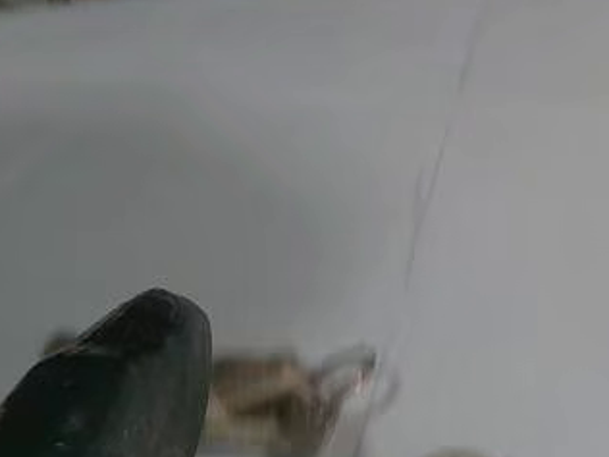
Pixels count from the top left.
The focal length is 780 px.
Prompt: Tell me how far into the scene point x=128, y=164 sits, measured from the camera. No need to be exact. Answer in a sentence.
Response: It's about 10 in away.

Prompt: If you stretched a string from point x=453, y=295 straight to point x=97, y=166, how long would it be? No need to be exact. Tell me briefly.
Response: roughly 5 in

Prompt: Say the depth of point x=97, y=166. No need to be exact. Tell me briefly.
Response: Estimated at 10 in.

Prompt: What is the direct line distance between point x=128, y=164 and point x=288, y=315? No need to be exact. Tell me briefly.
Response: Close to 3 in.

Prompt: Camera-to-point x=288, y=315 range? No need to be exact. Tell me briefly.
Response: Somewhere near 7 in.

Prompt: Which is the closer of the two, point x=453, y=295 or point x=322, y=203? Answer in a sentence.
Response: That would be point x=453, y=295.

Prompt: Let me know the depth of point x=534, y=257. No need to be exact. Tell me briefly.
Response: Maybe 8 in.

